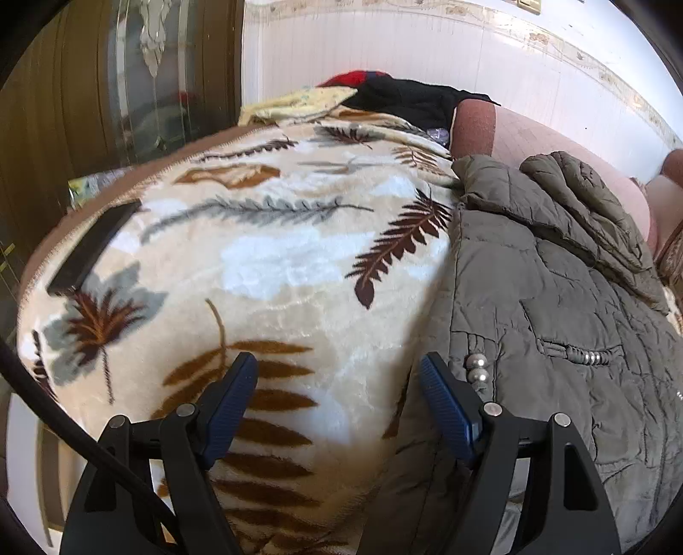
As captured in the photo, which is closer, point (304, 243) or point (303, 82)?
point (304, 243)

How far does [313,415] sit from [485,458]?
0.297 feet

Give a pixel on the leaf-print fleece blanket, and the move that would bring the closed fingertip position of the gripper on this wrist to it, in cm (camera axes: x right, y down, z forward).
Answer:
[265,256], offset (-6.1, -5.9, 7.7)

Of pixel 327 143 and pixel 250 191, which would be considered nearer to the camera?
pixel 250 191

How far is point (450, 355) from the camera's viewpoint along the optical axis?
12.2 cm

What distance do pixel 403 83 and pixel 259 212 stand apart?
708 millimetres

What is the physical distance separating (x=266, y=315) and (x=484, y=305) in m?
0.141

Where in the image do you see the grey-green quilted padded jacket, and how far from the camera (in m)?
(555, 308), 0.159 m

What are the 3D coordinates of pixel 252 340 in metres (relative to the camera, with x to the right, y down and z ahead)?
(-0.053, 0.032, 0.150)

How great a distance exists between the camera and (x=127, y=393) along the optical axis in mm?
112

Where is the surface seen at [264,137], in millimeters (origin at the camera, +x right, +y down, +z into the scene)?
(-168, -332, 502)

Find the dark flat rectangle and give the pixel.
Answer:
(92, 248)

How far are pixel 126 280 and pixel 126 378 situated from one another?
9.6 centimetres

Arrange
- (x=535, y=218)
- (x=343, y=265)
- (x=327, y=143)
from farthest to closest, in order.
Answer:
(x=327, y=143) → (x=535, y=218) → (x=343, y=265)

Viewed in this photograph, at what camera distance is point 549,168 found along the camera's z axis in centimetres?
27.8

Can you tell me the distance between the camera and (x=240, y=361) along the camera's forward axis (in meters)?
0.104

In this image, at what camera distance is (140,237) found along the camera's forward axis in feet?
0.701

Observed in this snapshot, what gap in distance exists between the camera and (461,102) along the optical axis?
1.815ft

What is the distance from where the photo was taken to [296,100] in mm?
627

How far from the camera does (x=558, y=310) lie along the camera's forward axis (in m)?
0.158
